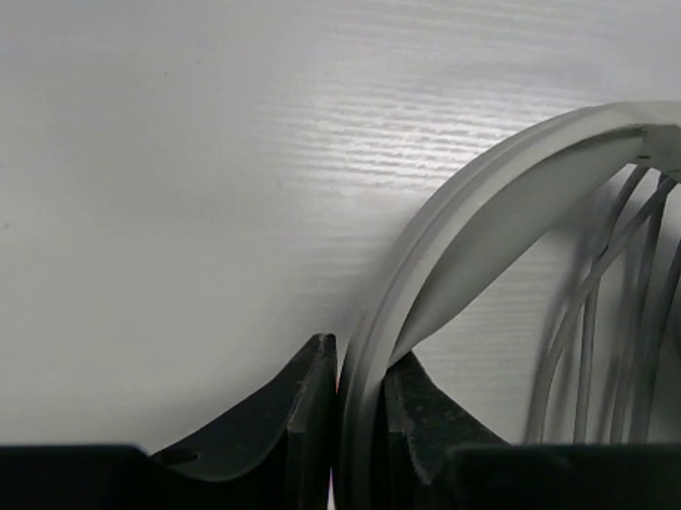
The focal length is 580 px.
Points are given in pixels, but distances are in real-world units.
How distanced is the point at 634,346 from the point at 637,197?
2.14 inches

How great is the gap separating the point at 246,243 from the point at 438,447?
125mm

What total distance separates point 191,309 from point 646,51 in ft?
0.61

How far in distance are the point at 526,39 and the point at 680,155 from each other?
0.08m

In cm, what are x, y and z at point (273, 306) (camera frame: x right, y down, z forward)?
(-2.2, 1.7, 18.9)

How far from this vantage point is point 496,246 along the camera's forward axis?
0.429 feet

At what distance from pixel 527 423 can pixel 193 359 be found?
0.379 ft

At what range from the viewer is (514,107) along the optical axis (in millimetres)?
203

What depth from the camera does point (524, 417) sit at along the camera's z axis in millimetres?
196

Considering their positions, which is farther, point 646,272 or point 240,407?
point 646,272

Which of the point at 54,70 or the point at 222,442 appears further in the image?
the point at 54,70

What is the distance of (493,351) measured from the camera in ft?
0.64

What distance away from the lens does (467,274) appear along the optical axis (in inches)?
5.05

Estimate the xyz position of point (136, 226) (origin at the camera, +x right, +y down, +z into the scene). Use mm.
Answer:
(-63, -9, 186)

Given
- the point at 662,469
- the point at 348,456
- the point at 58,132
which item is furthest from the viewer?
the point at 58,132

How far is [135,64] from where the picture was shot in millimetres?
189

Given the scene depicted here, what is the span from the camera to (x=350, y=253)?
0.19 meters

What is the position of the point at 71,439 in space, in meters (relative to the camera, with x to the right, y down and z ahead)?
(-0.082, 0.057, 0.180)

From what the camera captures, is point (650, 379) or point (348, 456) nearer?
point (348, 456)

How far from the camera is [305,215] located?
0.631 feet

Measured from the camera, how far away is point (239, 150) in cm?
19.1

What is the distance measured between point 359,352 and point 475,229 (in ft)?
0.12

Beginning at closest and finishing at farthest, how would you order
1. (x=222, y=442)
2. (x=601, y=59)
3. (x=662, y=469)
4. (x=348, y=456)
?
1. (x=662, y=469)
2. (x=222, y=442)
3. (x=348, y=456)
4. (x=601, y=59)
